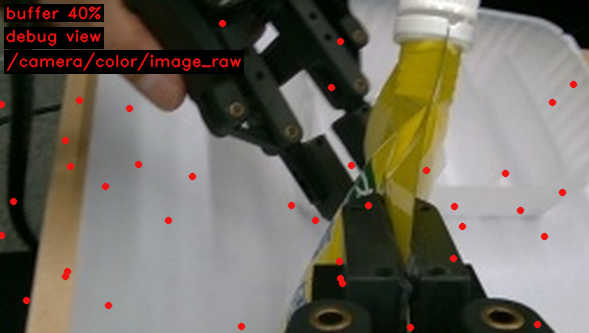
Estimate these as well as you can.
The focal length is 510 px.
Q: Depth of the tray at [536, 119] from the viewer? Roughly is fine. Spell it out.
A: three hundred eighty-four millimetres
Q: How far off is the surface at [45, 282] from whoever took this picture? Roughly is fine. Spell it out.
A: two hundred eighty-eight millimetres
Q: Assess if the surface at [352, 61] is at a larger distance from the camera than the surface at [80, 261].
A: no
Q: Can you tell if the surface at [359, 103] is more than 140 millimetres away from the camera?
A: yes
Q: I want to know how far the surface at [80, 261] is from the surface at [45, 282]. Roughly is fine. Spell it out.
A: twenty millimetres
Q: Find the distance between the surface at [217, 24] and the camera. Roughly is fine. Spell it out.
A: one hundred eighty-six millimetres
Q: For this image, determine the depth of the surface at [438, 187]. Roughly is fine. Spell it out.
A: three hundred twenty-five millimetres
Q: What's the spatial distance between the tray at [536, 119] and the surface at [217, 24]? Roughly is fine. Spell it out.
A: two hundred ninety-four millimetres
